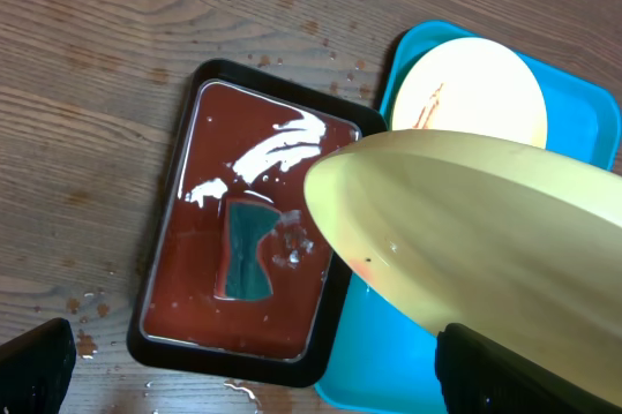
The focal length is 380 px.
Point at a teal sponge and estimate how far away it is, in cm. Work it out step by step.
Location: (247, 247)
Endpoints: (242, 299), (252, 201)
Apparent size = √((252 − 242)² + (299 − 201)²) = 99 px
Physical size ≈ 9.2 cm
Depth = focal length × physical size / apparent size = 380 × 9.2 / 99 = 35.3 cm
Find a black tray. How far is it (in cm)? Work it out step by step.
Location: (233, 359)
Endpoints: (222, 375), (293, 83)
Apparent size = √((293 − 222)² + (375 − 83)²) = 301 px
Physical size ≈ 28.8 cm
Depth = focal length × physical size / apparent size = 380 × 28.8 / 301 = 36.4 cm
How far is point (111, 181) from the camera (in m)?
0.341
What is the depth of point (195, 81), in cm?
34.0
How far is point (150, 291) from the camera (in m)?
0.352
